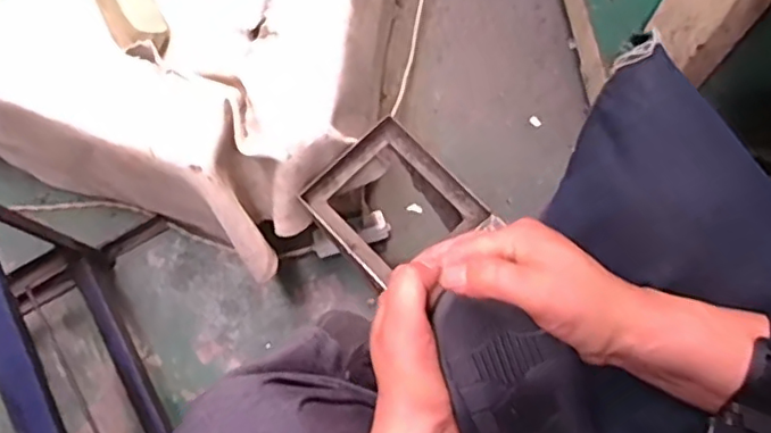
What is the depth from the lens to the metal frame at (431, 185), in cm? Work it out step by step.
Edge pixels: (386, 116), (493, 228)
True span parallel to the image plane: about 22.9 cm
Span in pixels = sqrt((493 - 386)^2 + (228 - 116)^2) = 155 px
Focal length: about 680 px
Distance = focal length * true span / span in pixels = 680 * 22.9 / 155 = 100.5 cm
